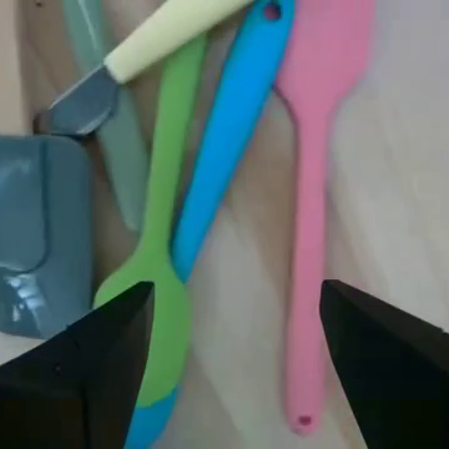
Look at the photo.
Prompt: lateral offset of the green spoon at [149, 266] from the gripper fingers? Answer in m. Leave out the unit. Use signs: + is right.
Response: -0.031

Prompt: Does the direction the gripper faces take it within 0.031 m of the blue handle at [260, 44]? Write 1 for yes and 0 for no.
Response: 0

Prompt: What's the approach-axis offset to the blue handle at [260, 44] from the fingertips? Answer in m. Leave out the unit.
Response: 0.055

Prompt: side-to-side offset of the pink spatula from fingertips
Answer in m. Leave out the unit. Use signs: + is right.
Response: 0.036

Prompt: Must the jaws be moved left so they line up with the green handle at [119, 132]? Write 1 for yes and 0 for no.
Response: 1

Prompt: To center the gripper's aim on the pink spatula, which vertical direction in the camera picture?
Response: up

Prompt: In the gripper's frame of reference, is the green handle at [119, 132] up or down from the jaws' axis, and how much? Answer in m. Leave out the unit. Positive means up.
Response: 0.035

